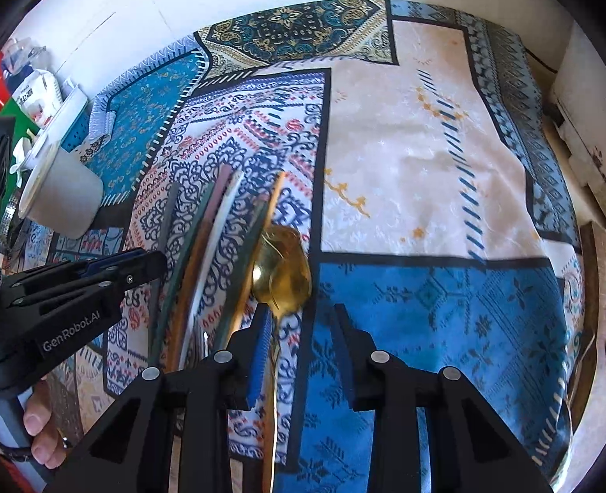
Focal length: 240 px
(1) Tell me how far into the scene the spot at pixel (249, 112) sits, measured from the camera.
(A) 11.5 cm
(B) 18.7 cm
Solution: B
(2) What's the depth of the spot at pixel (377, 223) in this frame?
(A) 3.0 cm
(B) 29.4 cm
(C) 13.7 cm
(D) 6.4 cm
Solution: C
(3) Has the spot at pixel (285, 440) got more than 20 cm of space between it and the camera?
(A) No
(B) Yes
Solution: A
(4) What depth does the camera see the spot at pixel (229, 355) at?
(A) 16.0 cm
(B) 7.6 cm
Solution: B
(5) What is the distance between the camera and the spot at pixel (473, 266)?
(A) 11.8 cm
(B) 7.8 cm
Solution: A
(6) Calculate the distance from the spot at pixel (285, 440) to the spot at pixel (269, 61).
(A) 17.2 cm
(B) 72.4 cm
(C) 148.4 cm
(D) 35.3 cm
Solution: D
